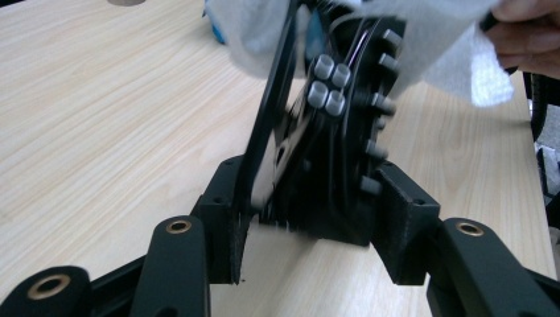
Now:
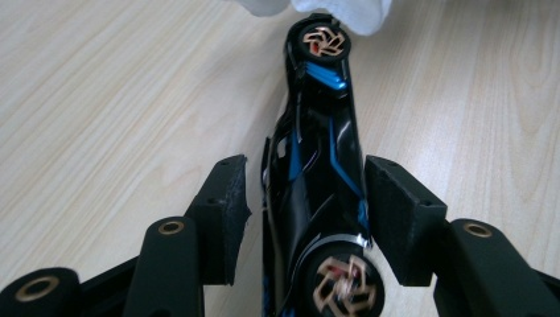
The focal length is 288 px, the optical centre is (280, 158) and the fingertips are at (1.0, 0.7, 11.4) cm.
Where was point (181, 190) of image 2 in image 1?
[183, 203]
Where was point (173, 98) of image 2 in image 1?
[185, 135]
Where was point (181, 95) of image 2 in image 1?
[191, 134]
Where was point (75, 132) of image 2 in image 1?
[98, 151]
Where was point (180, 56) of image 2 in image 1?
[194, 106]
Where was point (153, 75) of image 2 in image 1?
[171, 117]
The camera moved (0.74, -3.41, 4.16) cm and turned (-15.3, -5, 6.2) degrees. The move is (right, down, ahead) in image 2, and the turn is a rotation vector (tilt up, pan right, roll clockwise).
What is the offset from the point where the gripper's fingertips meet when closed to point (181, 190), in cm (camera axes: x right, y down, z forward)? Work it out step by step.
In image 1: (183, 203)
Lens distortion: small
Without the rotation = (183, 203) rotated by (15.3, 5, -6.2) degrees = (212, 134)
Parallax in y = 134 - 190 = -56 px
Pixels from centre = 134 - 158 = -24 px
Depth = (focal length * move down - pixels from centre * move ahead) / parallax = (288 * (-3.41) - (-24) * 4.16) / (-56) = (-982.08 - (-99.84)) / (-56) = -882.24 / (-56) = 15.8 cm
Right of the camera = (x - centre x) * depth / focal length = (181 - 280) * 15.8 / 288 = -5.4 cm
Down from the camera = (y - centre y) * depth / focal length = (190 - 158) * 15.8 / 288 = 1.8 cm
Offset = (right, down, depth) - fingertips = (-5.4, 1.8, 15.8) - (1.0, 0.7, 11.4) = (-6.4, 1.1, 4.4) cm
Between the fingers? no
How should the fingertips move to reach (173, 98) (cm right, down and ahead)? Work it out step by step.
In image 1: (185, 135)
Lens distortion: small
Without the rotation = (185, 135) rotated by (15.3, 5, -6.2) degrees = (202, 65)
Parallax in y = 65 - 98 = -33 px
Pixels from centre = 65 - 158 = -93 px
Depth = (focal length * move down - pixels from centre * move ahead) / parallax = (288 * (-3.41) - (-93) * 4.16) / (-33) = (-982.08 - (-386.88)) / (-33) = -595.2 / (-33) = 18.0 cm
Right of the camera = (x - centre x) * depth / focal length = (173 - 280) * 18.0 / 288 = -6.7 cm
Down from the camera = (y - centre y) * depth / focal length = (98 - 158) * 18.0 / 288 = -3.8 cm
Offset = (right, down, depth) - fingertips = (-6.7, -3.8, 18.0) - (1.0, 0.7, 11.4) = (-7.7, -4.5, 6.6) cm
Between the fingers? no
